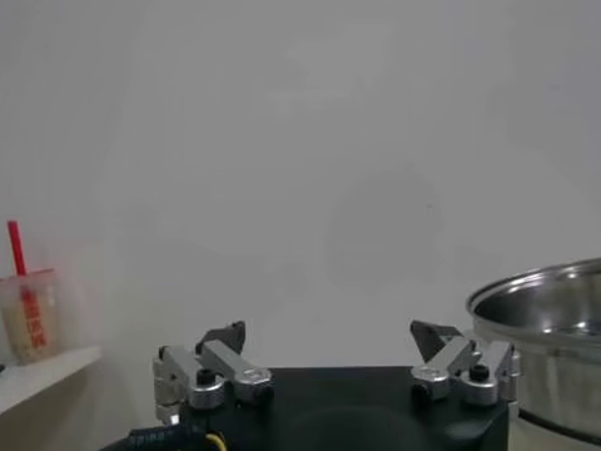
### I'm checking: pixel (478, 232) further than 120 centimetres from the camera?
No

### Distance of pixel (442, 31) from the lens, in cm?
63.5 centimetres

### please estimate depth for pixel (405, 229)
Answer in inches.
25.5 inches

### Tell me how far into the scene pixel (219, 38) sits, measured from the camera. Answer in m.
0.671 metres

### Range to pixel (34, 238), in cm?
71.4 centimetres

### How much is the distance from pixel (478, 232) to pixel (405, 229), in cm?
11.5 centimetres

